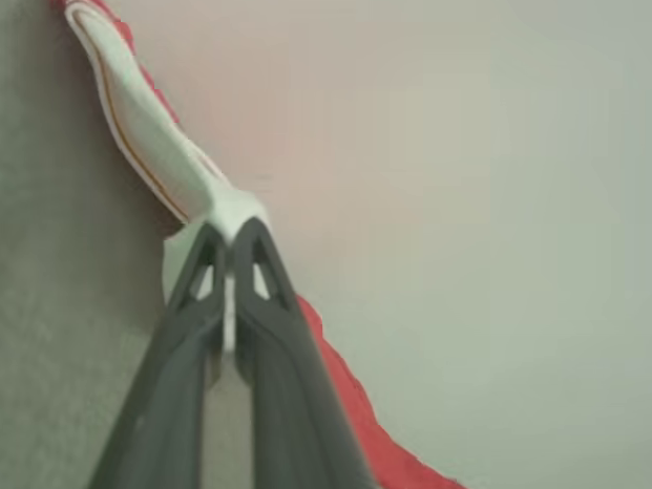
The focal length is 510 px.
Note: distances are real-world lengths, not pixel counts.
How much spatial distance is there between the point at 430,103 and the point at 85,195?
1.284 feet

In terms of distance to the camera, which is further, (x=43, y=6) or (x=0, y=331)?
(x=43, y=6)

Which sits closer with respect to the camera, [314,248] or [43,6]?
[43,6]

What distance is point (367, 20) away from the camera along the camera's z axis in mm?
436

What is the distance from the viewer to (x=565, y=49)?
0.481 meters

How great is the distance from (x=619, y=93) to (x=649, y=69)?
0.029 metres

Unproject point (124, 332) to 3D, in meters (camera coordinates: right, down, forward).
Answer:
(-0.065, 0.029, 0.158)

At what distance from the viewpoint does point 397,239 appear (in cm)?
58.1

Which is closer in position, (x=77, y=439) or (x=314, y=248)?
(x=77, y=439)

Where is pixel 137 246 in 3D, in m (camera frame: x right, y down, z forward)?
(-0.072, 0.001, 0.185)

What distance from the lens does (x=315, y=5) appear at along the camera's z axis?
42.1cm

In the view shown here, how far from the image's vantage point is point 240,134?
48.1 centimetres

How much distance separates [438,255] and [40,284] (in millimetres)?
510

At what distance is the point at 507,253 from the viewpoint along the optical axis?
1.989 feet

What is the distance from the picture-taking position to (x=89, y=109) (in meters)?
0.188

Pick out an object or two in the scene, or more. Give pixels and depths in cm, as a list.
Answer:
- pale wall [546, 83]: 49.7 cm

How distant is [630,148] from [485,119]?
15.0cm

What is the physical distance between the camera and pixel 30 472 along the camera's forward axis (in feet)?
0.344
